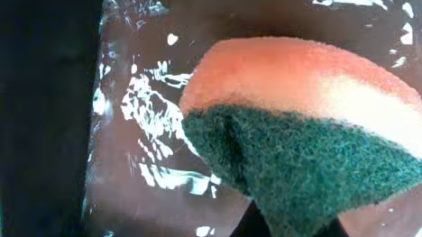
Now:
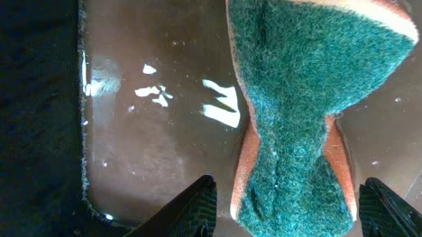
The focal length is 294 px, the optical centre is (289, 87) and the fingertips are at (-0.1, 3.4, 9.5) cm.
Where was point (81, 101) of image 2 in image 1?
[90, 134]
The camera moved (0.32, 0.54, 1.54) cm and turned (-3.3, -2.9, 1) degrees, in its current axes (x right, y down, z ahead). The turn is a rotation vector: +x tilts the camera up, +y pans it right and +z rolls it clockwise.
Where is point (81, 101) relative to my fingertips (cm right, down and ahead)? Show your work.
Match in image 1: (90, 134)
Lens distortion: small
Corrected for the turn = (90, 134) rotated by (3.3, 2.9, -1) degrees = (113, 119)
Parallax in x = 113 - 81 = 32 px
Pixels from centre = 113 - 289 = -176 px
Depth = (focal length * move right - pixels from centre * move ahead) / parallax = (294 * 0.32 - (-176) * 1.54) / 32 = (94.08 - (-271.04)) / 32 = 365.12 / 32 = 11.4 cm
Right of the camera = (x - centre x) * depth / focal length = (81 - 289) * 11.4 / 294 = -8.1 cm
Down from the camera = (y - centre y) * depth / focal length = (101 - 87) * 11.4 / 294 = 0.5 cm
From the fingertips = (right, down, depth) - fingertips = (-8.1, 0.5, 11.4) - (-0.1, 3.4, 9.5) = (-8.0, -2.9, 1.9) cm
Between the fingers? no
